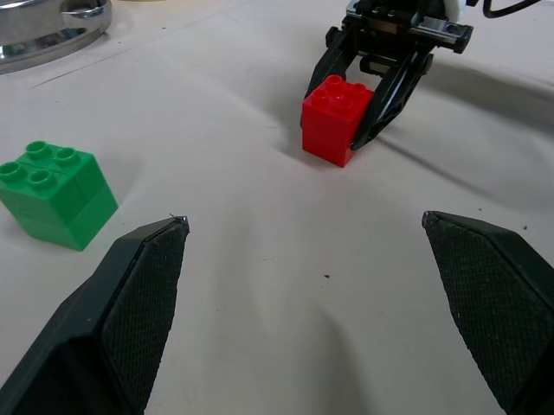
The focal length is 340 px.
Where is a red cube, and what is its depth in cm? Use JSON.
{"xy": [337, 118], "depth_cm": 19.0}
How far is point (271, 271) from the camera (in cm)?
16.5
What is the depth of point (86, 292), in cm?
6.3
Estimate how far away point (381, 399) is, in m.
0.12
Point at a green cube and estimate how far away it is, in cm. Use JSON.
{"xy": [56, 194], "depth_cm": 14.8}
